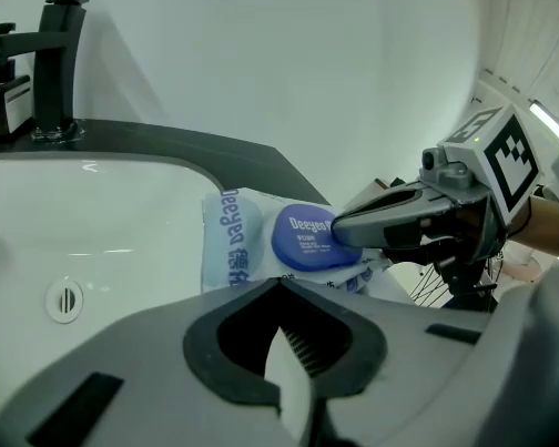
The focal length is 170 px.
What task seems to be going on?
handling a soft packet
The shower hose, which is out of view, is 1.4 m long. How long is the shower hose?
1.4 m
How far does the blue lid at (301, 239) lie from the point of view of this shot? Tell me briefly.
Somewhere near 5.6 inches.
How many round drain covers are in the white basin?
one
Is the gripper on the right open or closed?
closed, or nearly so
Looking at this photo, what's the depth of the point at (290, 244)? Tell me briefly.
Close to 5.2 inches.
